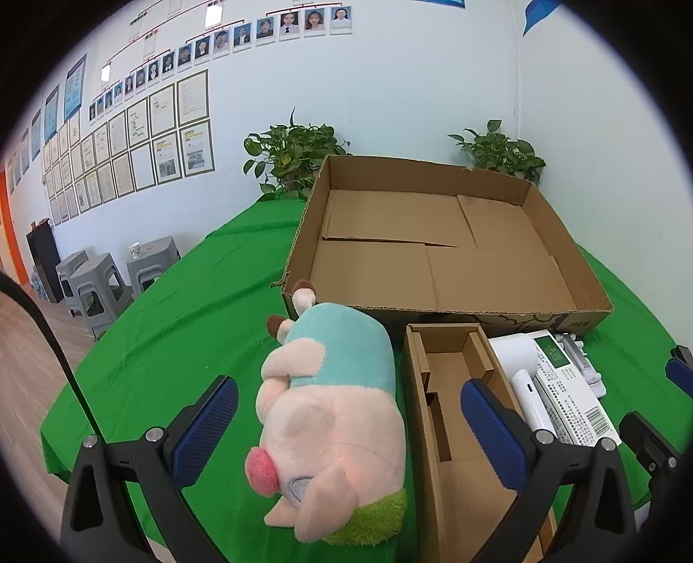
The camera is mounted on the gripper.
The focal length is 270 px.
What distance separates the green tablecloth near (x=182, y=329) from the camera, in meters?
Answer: About 0.317 meters.
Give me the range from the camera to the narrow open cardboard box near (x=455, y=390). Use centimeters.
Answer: About 21.0 centimeters.
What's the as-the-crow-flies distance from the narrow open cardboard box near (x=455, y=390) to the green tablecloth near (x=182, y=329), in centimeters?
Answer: About 34.2 centimeters.
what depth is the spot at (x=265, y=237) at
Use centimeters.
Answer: About 58.0 centimeters.
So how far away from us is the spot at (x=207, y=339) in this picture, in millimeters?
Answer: About 302 millimeters.
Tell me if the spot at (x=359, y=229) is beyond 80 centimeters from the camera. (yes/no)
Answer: No.
